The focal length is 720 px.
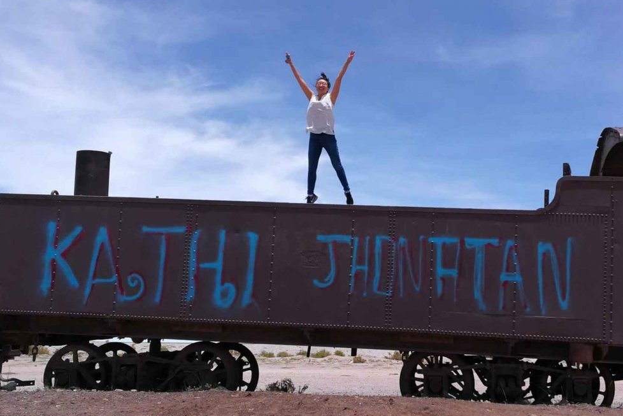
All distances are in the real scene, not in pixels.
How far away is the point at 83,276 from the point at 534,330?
5825 millimetres

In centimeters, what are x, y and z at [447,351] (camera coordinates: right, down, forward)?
(169, 179, 885)

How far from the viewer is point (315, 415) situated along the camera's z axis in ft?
24.4

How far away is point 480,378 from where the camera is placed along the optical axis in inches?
354

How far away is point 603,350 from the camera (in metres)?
8.54

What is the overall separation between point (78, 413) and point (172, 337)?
75.5 inches

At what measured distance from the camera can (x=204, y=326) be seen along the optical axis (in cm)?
947

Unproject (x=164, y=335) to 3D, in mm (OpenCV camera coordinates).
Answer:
(-1907, 1671, 9626)

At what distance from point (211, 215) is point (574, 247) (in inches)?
182

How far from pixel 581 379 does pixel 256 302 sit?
4.19 m

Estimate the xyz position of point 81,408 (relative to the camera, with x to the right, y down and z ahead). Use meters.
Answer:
(-2.48, 2.18, 8.05)

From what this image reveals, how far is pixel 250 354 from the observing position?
385 inches

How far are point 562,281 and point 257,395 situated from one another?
3890 mm

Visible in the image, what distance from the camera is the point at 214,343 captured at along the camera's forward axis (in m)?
9.67

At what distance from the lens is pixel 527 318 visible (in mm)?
8588

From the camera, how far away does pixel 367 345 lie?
905cm

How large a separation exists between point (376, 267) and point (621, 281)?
9.85 feet

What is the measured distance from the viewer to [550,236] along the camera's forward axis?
8.70m
